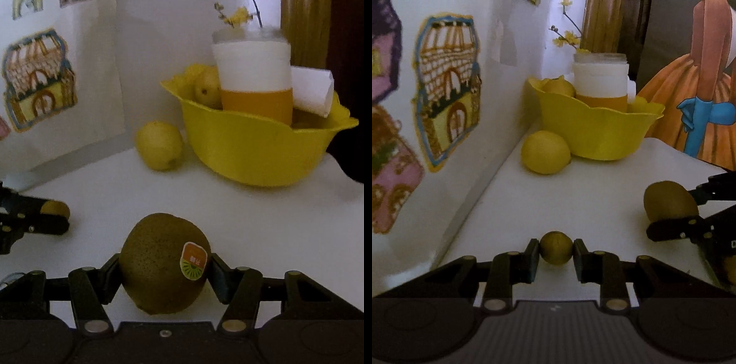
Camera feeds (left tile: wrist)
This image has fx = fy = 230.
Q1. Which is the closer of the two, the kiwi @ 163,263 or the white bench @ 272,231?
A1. The kiwi

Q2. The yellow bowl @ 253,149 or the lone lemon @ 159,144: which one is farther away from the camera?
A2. The lone lemon

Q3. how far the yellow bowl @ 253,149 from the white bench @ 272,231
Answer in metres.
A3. 0.078 m

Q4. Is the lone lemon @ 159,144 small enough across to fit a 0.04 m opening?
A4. No

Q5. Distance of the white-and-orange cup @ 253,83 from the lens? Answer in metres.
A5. 0.185 m

